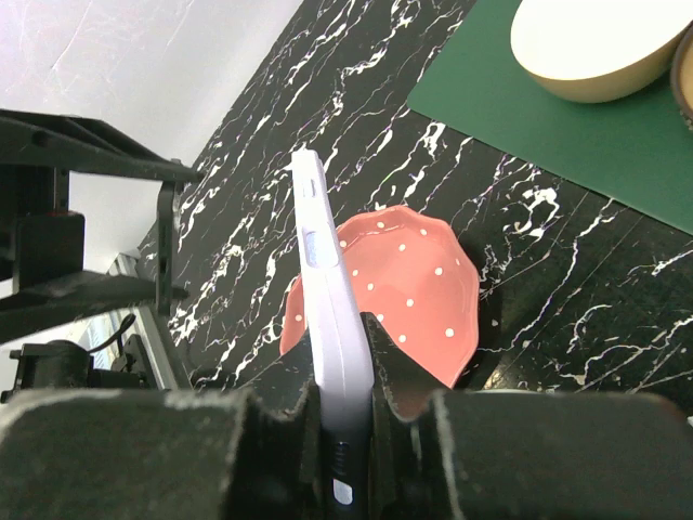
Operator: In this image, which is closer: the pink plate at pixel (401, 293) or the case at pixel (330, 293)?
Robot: the case
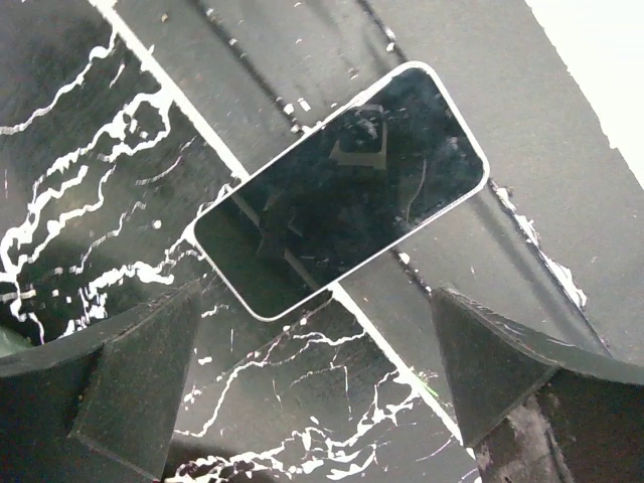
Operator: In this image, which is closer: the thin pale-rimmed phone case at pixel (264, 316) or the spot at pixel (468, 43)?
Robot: the spot at pixel (468, 43)
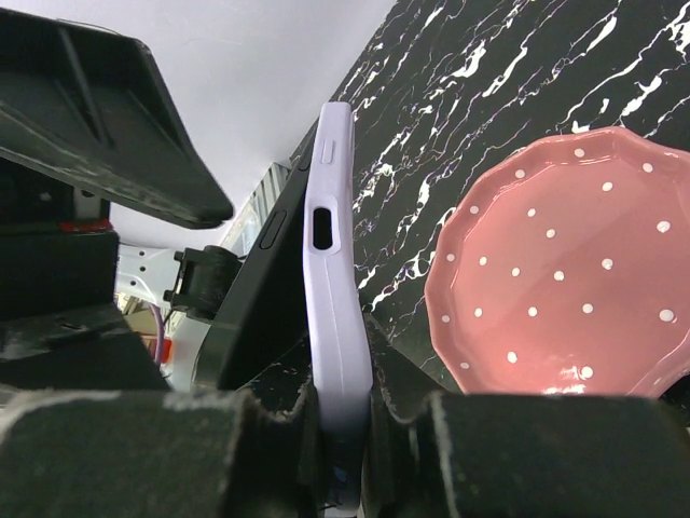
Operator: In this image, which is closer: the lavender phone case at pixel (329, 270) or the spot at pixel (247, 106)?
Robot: the lavender phone case at pixel (329, 270)
